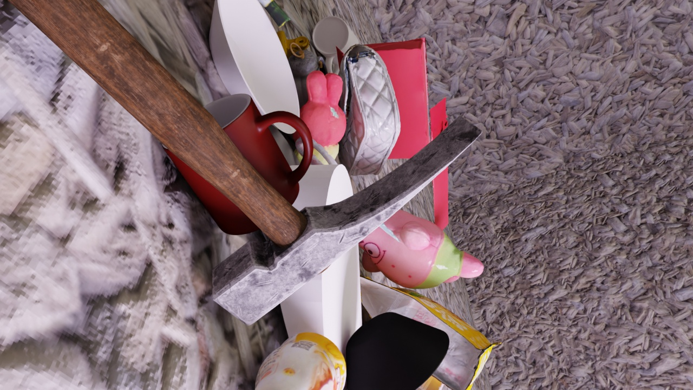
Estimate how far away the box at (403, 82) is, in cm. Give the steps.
Edge pixels: (326, 17), (421, 149)
Actual size across the view ≈ 32.2 cm
Size in the image = √((421 - 326)² + (149 - 17)²) = 163 px
Focal length ≈ 500 px
Depth = focal length · actual size / size in the image = 500 · 32.2 / 163 = 98.8 cm
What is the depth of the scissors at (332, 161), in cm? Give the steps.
Edge pixels: (295, 141), (400, 241)
Actual size across the view ≈ 17.4 cm
Size in the image = √((400 - 295)² + (241 - 141)²) = 145 px
Depth = focal length · actual size / size in the image = 500 · 17.4 / 145 = 60.0 cm
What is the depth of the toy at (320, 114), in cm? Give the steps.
Edge pixels: (337, 75), (324, 149)
Actual size across the view ≈ 9.7 cm
Size in the image = √((337 - 324)² + (149 - 75)²) = 75 px
Depth = focal length · actual size / size in the image = 500 · 9.7 / 75 = 64.7 cm
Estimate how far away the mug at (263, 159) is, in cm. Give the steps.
Edge pixels: (214, 100), (291, 204)
Actual size across the view ≈ 9.8 cm
Size in the image = √((291 - 214)² + (204 - 100)²) = 129 px
Depth = focal length · actual size / size in the image = 500 · 9.8 / 129 = 38.0 cm
